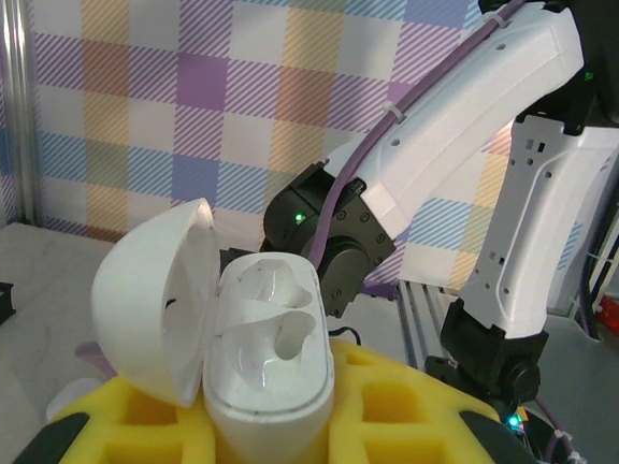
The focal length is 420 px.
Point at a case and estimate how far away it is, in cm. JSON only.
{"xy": [265, 377], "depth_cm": 6.0}
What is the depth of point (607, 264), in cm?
67.0
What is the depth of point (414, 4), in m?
0.63
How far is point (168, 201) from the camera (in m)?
0.80
